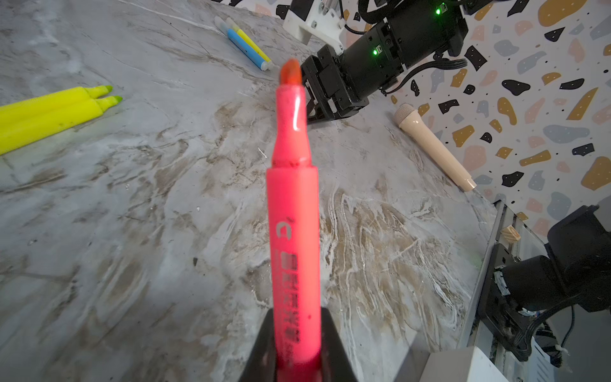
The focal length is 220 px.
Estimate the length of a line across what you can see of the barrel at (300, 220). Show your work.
True size: about 1.5 cm
Endpoints: (268, 221), (319, 220)
Apparent size = sqrt((319 - 268)^2 + (221 - 220)^2) = 51 px
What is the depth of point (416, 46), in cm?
21.7
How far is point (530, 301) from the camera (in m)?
0.302
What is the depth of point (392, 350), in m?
0.212
